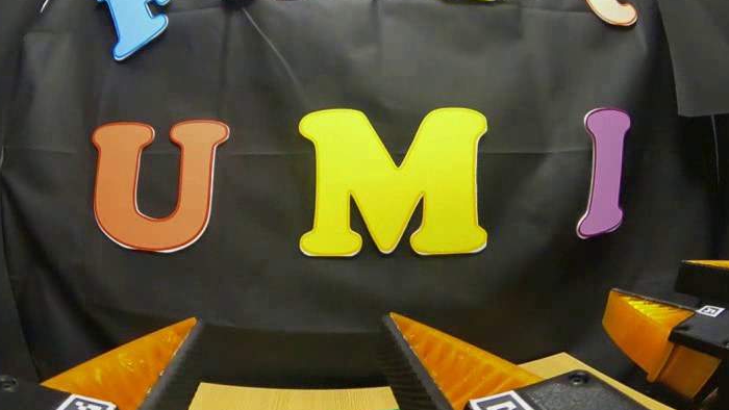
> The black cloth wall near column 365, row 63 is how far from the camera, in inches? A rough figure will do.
~21 in
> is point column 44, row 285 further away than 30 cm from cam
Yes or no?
Yes
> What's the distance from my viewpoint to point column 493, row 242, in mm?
~592 mm
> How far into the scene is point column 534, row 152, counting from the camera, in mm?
~585 mm
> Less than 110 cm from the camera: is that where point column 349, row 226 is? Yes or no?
Yes
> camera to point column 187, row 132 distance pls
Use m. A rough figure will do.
~0.49 m
